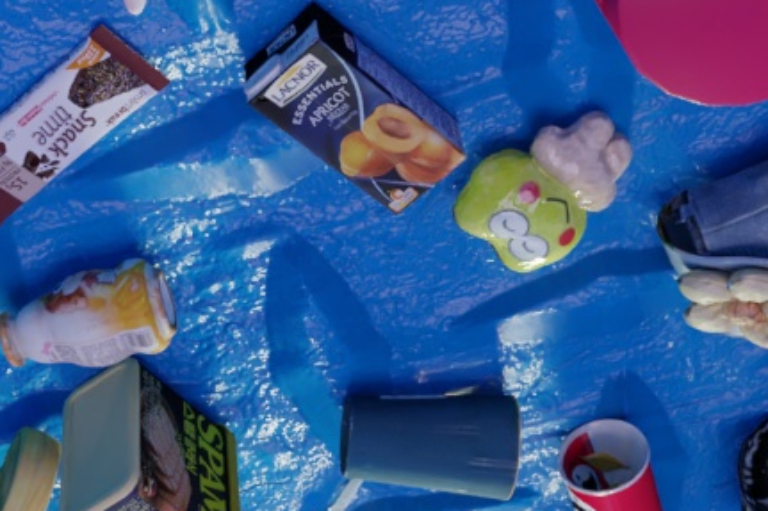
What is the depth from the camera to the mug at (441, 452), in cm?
117.5
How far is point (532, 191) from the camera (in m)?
1.012
